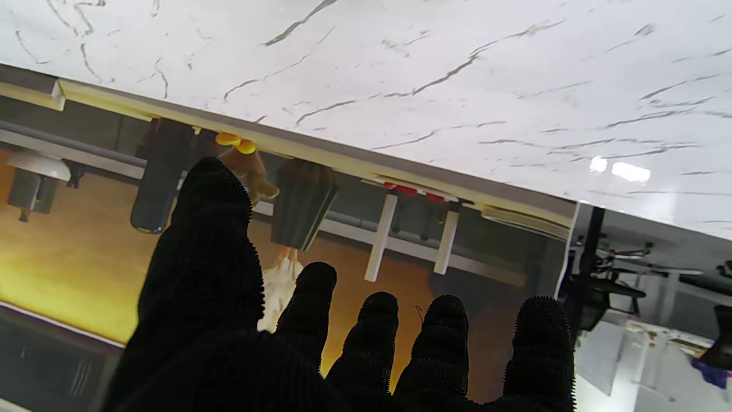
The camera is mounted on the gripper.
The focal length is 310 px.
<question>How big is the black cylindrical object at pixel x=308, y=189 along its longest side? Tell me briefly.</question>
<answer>Approximately 0.185 m.</answer>
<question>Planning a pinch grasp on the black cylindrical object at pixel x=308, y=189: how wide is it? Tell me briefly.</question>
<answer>Around 0.111 m across.</answer>
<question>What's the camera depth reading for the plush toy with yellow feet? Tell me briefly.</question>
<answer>Roughly 0.674 m.</answer>
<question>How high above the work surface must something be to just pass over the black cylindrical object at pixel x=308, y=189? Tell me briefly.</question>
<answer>It reaches 0.140 m.</answer>
